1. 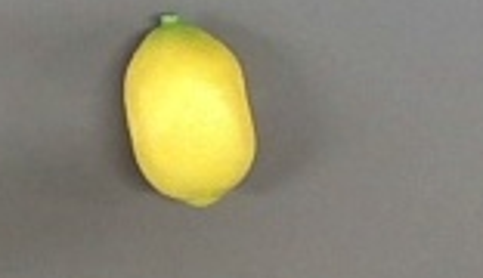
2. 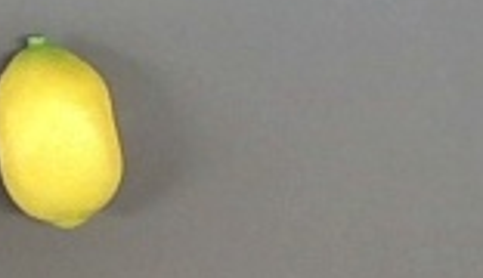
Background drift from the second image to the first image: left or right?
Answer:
Right
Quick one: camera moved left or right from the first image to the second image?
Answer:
Right
